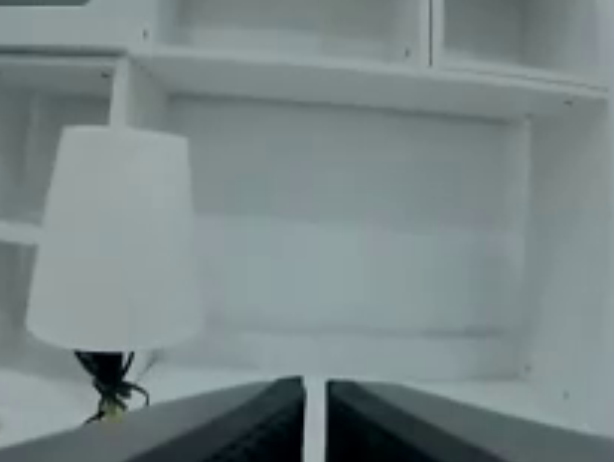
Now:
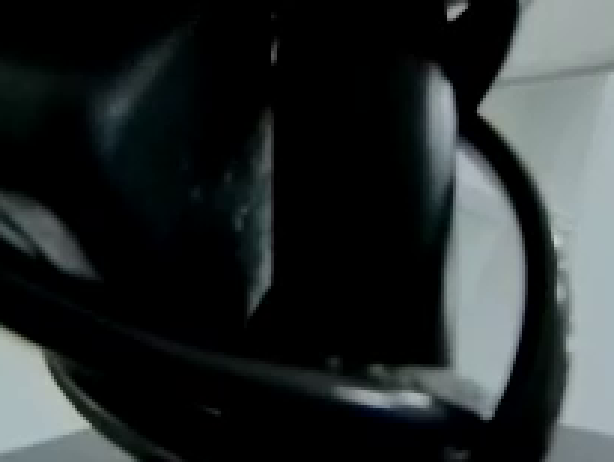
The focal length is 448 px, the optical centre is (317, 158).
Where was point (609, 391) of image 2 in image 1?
out of view
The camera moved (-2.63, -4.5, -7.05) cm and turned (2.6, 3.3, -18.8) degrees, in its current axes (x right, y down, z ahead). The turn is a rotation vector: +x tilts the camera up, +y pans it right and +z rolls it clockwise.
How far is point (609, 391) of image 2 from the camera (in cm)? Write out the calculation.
Same point in image 1: out of view, so can't triangulate
Estimated depth ~ 99.3 cm
